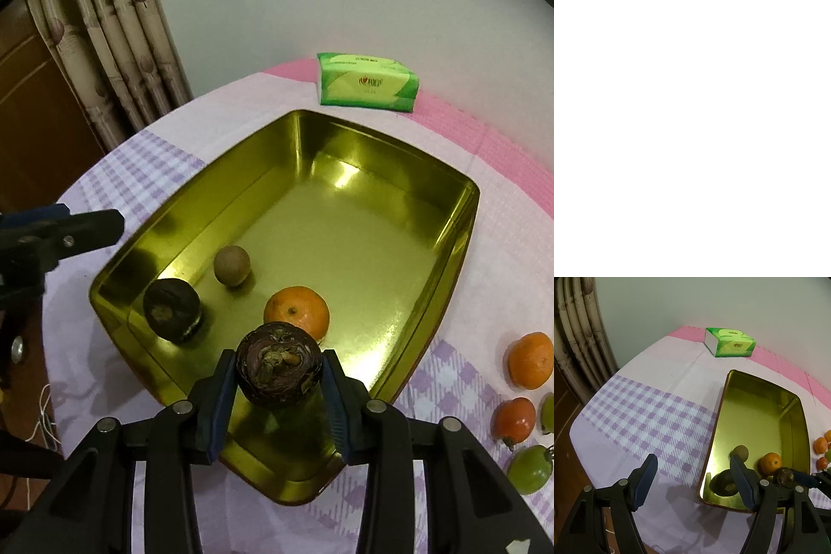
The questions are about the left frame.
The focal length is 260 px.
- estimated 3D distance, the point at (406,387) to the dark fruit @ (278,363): 3.6in
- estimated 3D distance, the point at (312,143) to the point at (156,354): 8.9in
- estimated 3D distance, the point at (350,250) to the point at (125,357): 6.2in
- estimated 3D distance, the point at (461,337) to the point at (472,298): 1.3in
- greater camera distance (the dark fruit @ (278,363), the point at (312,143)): the point at (312,143)
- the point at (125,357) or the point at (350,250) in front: the point at (125,357)
